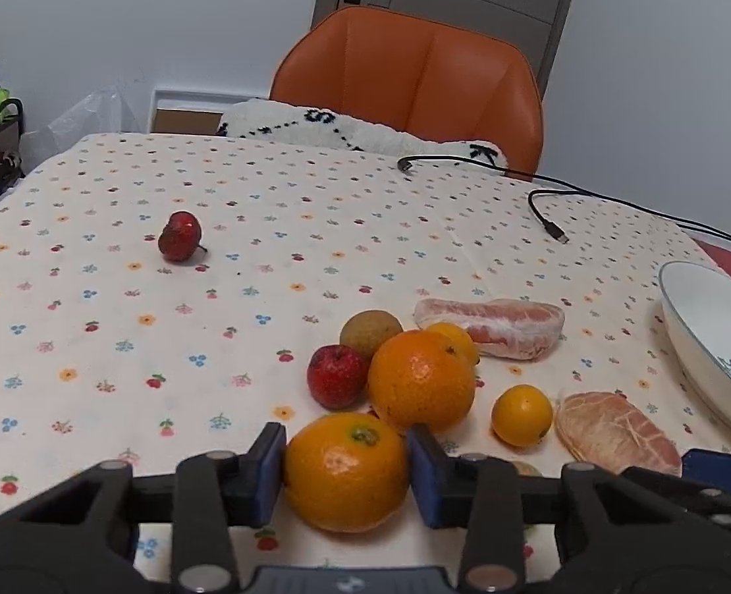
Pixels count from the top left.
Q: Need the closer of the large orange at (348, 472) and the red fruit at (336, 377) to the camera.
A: the large orange
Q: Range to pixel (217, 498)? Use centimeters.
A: approximately 8.2cm
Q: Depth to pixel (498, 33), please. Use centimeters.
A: approximately 151.5cm
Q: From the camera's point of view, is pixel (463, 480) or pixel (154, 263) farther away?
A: pixel (154, 263)
